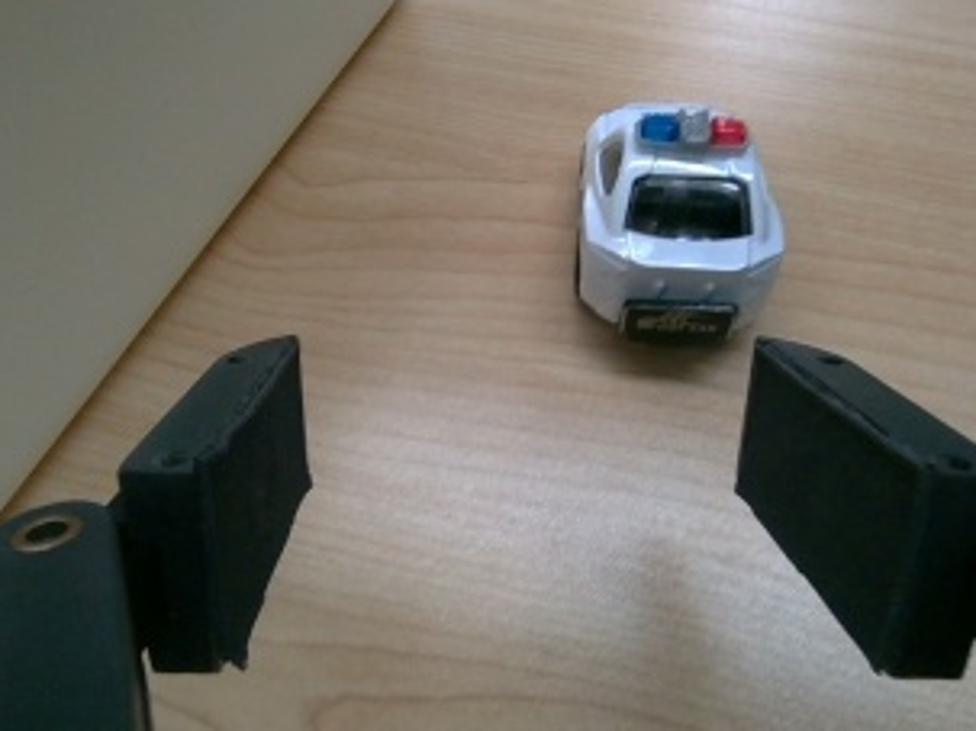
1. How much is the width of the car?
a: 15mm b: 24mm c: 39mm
c: 39mm
